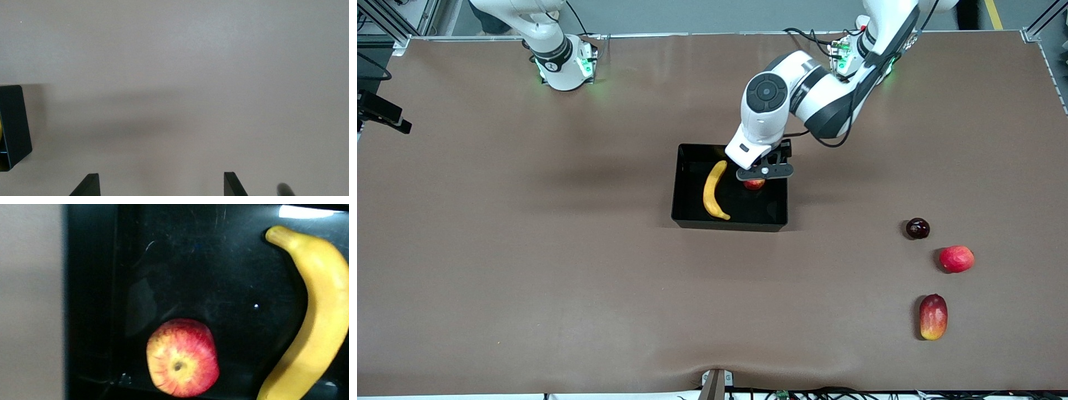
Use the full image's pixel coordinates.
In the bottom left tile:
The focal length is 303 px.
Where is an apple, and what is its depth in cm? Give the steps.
Pixel: (183, 357)
Opposite edges: (147, 364), (216, 352)
Size in pixels = √((216 - 147)² + (364 - 352)²) = 70 px
Physical size ≈ 6.2 cm
Depth = focal length · physical size / size in pixels = 303 · 6.2 / 70 = 26.8 cm
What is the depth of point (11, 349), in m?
0.350
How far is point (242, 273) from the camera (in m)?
0.302
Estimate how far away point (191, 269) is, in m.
0.305
